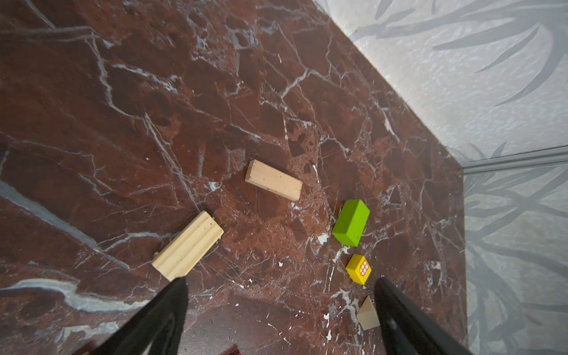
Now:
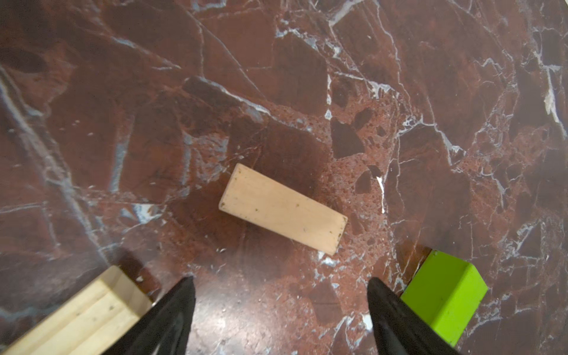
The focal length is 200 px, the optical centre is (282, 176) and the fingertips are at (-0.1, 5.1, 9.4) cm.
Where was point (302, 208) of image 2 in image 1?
[282, 178]
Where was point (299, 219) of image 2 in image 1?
[281, 183]
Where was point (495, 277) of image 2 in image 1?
[380, 215]
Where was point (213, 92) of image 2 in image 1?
[236, 130]
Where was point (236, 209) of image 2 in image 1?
[255, 179]
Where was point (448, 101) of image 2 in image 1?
[339, 127]
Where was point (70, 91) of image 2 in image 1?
[179, 133]
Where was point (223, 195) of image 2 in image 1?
[247, 174]
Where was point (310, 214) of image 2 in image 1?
[286, 180]
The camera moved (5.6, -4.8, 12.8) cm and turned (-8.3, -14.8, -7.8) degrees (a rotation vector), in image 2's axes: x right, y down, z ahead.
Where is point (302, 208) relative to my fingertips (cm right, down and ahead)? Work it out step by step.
Match in image 1: (282, 178)
Lens distortion: small
Without the rotation = (282, 178) rotated by (8.3, 14.8, 7.8) degrees = (337, 152)
Shift in y = 152 − 208 = -56 px
Pixels from centre = 152 − 176 = -24 px
Depth = (focal length × move down − pixels from centre × move ahead) ÷ shift = (200 × (-4.8) − (-24) × 12.8) ÷ (-56) = (-960 − (-307.2)) ÷ (-56) = -652.8 ÷ (-56) = 11.7 cm
Right of the camera ≈ 1.2 cm
Down from the camera ≈ 1.7 cm
Offset = (right, down, depth) − fingertips = (1.2, 1.7, 11.7) − (-0.1, 5.1, 9.4) = (1.3, -3.4, 2.3) cm
Between the fingers? no
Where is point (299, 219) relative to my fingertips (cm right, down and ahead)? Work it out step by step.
Match in image 1: (281, 183)
Lens distortion: small
Without the rotation = (281, 183) rotated by (8.3, 14.8, 7.8) degrees = (335, 157)
Shift in y = 157 − 219 = -62 px
Pixels from centre = 157 − 176 = -19 px
Depth = (focal length × move down − pixels from centre × move ahead) ÷ shift = (200 × (-4.8) − (-19) × 12.8) ÷ (-62) = (-960 − (-243.2)) ÷ (-62) = -716.8 ÷ (-62) = 11.6 cm
Right of the camera ≈ 1.0 cm
Down from the camera ≈ 2.3 cm
Offset = (right, down, depth) − fingertips = (1.0, 2.3, 11.6) − (-0.1, 5.1, 9.4) = (1.1, -2.8, 2.2) cm
Between the fingers? no
